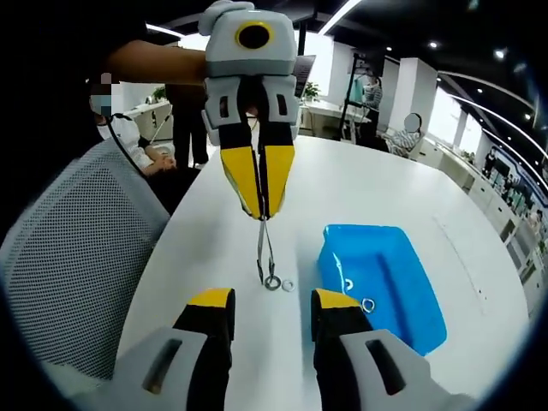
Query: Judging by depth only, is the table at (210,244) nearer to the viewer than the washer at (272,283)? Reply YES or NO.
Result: NO
